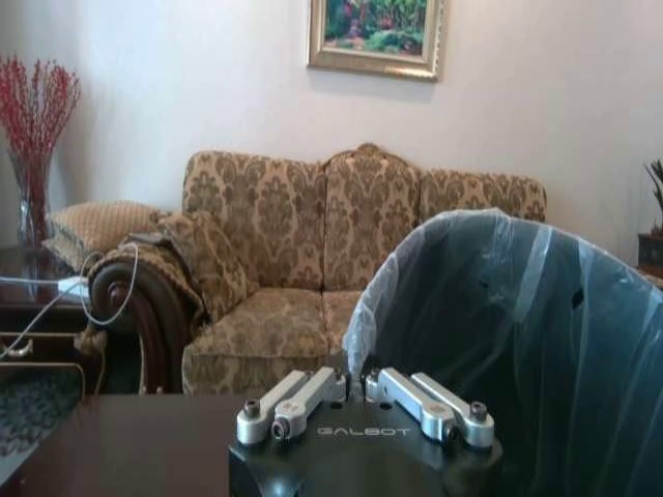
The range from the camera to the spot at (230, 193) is 1.75 m.
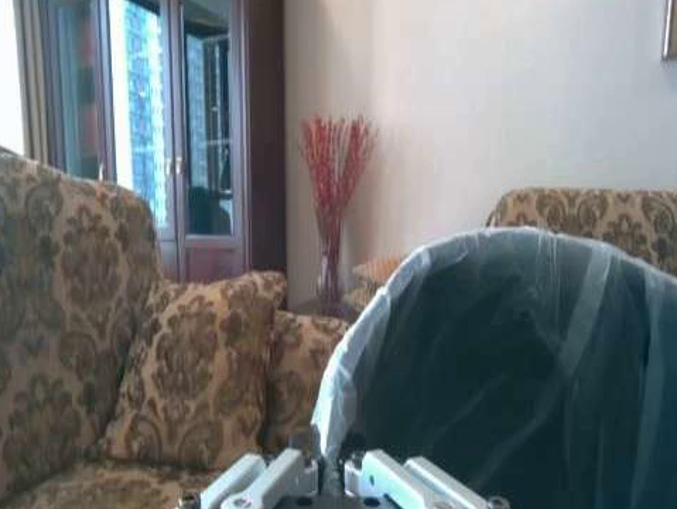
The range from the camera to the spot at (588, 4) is 2.18 m.
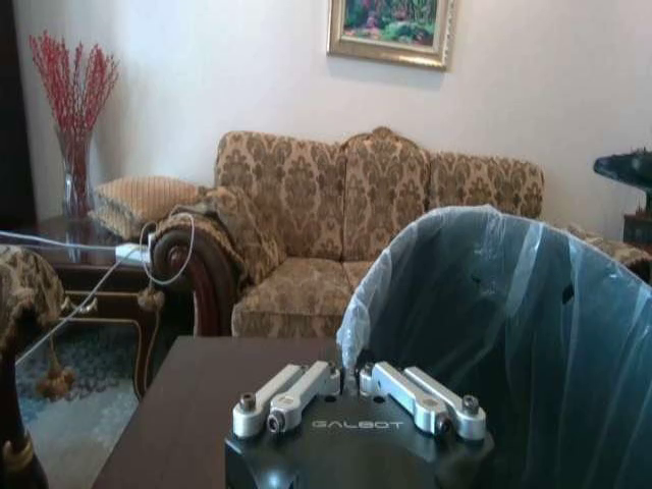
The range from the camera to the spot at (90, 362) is 1.70 m.
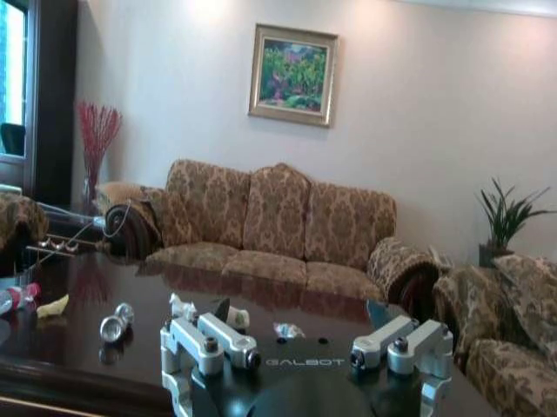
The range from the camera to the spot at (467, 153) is 2.65 m.
